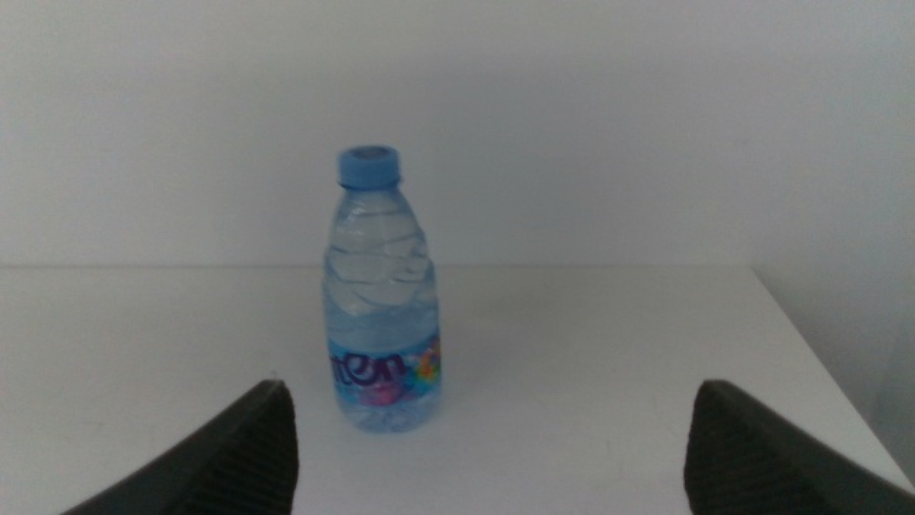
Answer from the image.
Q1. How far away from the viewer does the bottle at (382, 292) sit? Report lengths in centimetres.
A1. 34.4 centimetres

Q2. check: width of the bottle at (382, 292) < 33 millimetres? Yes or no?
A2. no

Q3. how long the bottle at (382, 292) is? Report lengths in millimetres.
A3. 165 millimetres

